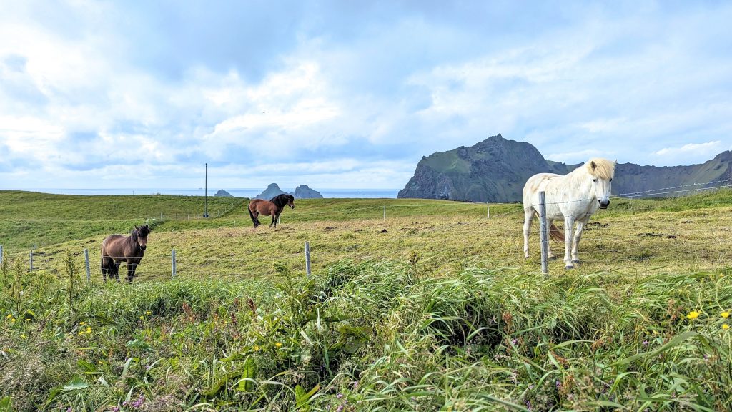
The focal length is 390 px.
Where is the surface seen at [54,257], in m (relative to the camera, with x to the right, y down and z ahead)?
(-14.39, 2.36, 18.08)

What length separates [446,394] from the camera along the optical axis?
210 cm

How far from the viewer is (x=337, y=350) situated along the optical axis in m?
3.05

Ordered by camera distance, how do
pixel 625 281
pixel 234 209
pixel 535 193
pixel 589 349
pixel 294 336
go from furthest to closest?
pixel 234 209, pixel 535 193, pixel 625 281, pixel 294 336, pixel 589 349

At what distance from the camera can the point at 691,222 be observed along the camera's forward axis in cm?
1196

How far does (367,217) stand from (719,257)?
22.8 m

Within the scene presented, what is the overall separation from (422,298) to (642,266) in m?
5.00

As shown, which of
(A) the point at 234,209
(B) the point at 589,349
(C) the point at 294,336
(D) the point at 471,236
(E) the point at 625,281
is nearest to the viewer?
(B) the point at 589,349

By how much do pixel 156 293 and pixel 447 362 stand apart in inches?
215

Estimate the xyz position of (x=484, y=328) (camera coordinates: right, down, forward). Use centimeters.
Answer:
(88, 91, 289)

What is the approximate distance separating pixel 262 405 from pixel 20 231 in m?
34.7

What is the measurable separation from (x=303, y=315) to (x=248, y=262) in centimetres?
889

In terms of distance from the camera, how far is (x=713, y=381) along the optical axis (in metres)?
1.97

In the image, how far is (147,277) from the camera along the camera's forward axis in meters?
11.5

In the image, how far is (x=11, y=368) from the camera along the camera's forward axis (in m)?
3.55

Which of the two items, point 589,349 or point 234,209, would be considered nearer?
point 589,349

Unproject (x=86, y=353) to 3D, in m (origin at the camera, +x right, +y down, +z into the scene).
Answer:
(-2.85, 1.51, 3.99)

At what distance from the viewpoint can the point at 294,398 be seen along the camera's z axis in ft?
8.95

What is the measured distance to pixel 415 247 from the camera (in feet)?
35.5

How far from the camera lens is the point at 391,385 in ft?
7.52

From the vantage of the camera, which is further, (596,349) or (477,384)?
(596,349)

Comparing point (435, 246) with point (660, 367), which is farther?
point (435, 246)

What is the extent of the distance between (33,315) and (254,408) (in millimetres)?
4409
